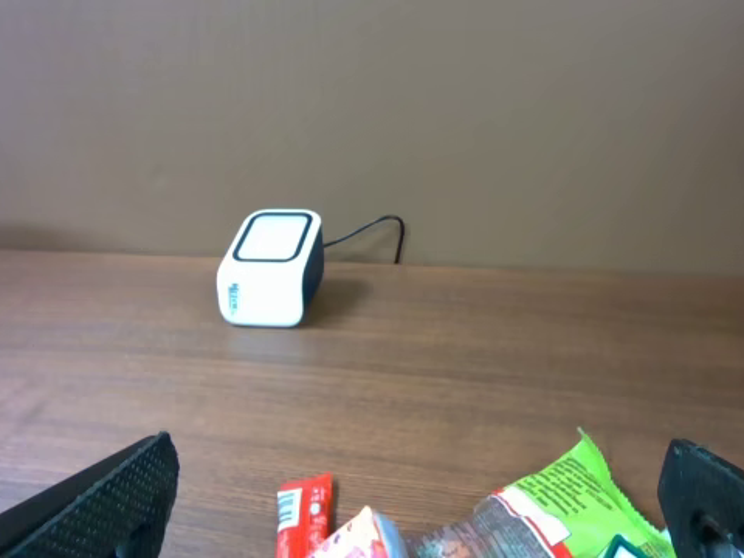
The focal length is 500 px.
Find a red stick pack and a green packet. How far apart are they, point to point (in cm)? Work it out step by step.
Red stick pack: pixel (304, 495), depth ≈ 30.6 cm
Green packet: pixel (555, 516), depth ≈ 26.5 cm
Offset in the image plane ≈ 14.3 cm
Depth offset = 30.6 - 26.5 = 4.1 cm
Straight-line distance = √(offset in the image plane² + depth offset²) = √(14.3² + 4.1²) = 14.9 cm
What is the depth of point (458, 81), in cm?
54.9
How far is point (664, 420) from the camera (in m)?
0.369
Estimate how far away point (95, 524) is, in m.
0.072
